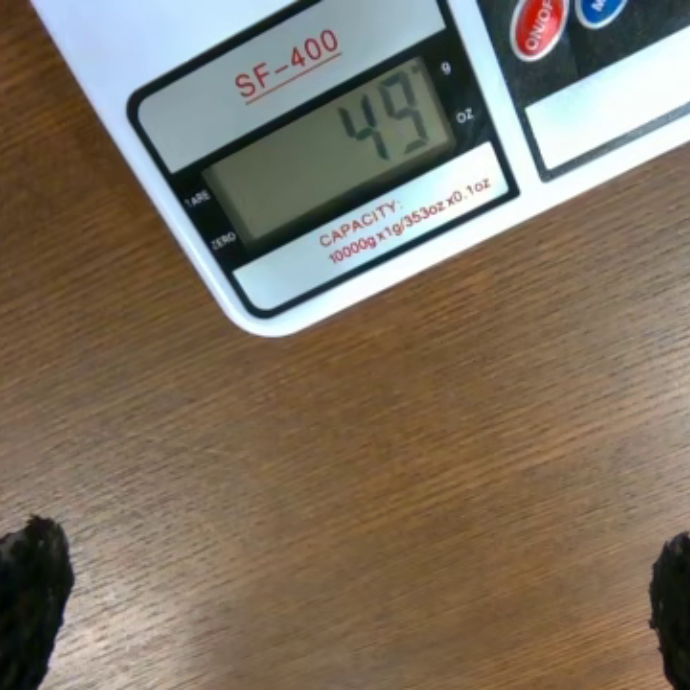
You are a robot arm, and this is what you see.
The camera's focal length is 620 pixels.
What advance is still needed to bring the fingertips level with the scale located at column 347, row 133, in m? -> I'd say 0.069 m.
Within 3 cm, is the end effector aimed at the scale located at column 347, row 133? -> No.
